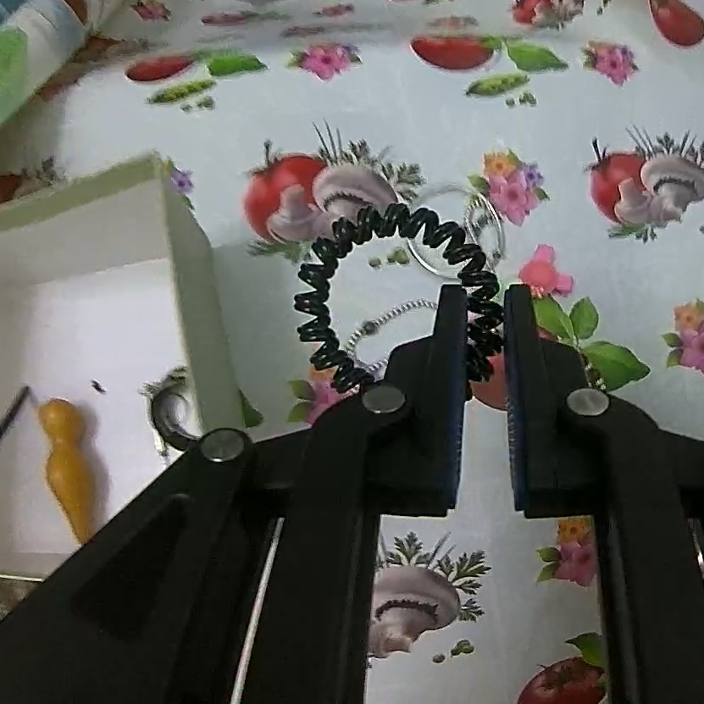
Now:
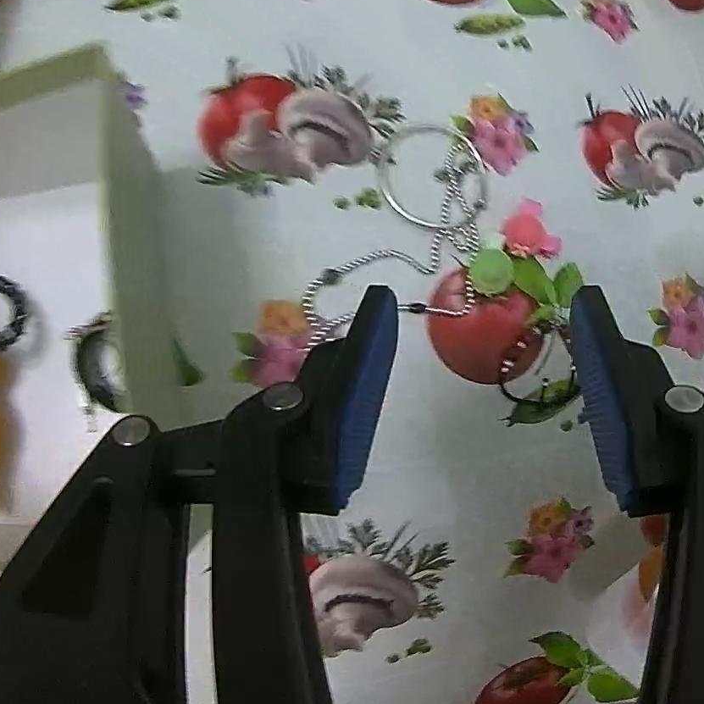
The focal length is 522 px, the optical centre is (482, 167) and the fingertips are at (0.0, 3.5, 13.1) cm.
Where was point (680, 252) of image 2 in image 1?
[690, 279]
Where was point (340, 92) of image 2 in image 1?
[366, 164]
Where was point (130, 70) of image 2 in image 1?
[176, 158]
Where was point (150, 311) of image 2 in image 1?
[216, 366]
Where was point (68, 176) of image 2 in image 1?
[133, 256]
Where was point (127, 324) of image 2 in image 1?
[197, 378]
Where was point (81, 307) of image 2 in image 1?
[156, 365]
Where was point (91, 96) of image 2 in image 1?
[151, 193]
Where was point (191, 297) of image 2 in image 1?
[249, 354]
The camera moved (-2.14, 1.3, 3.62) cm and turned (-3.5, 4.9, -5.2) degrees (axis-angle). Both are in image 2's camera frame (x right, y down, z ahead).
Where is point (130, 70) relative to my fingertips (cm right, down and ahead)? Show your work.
Same point in image 1: (176, 158)
Lens distortion: too large to triangulate
Depth by eye ≈ 25.6 cm
Right of the camera ≈ -21.1 cm
Down from the camera ≈ -5.8 cm
Offset = (right, down, depth) − fingertips = (-21.1, -5.8, 25.6) − (0.0, 3.5, 13.1) = (-21.1, -9.3, 12.5) cm
Would closing now pinch that exact spot? no
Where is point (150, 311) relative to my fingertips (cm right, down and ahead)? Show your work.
Same point in image 1: (216, 366)
Lens distortion: too large to triangulate
Depth by eye ≈ 17.0 cm
Right of the camera ≈ -13.1 cm
Down from the camera ≈ 5.7 cm
Offset = (right, down, depth) − fingertips = (-13.1, 5.7, 17.0) − (0.0, 3.5, 13.1) = (-13.1, 2.2, 3.9) cm
Would closing now pinch that exact spot? no
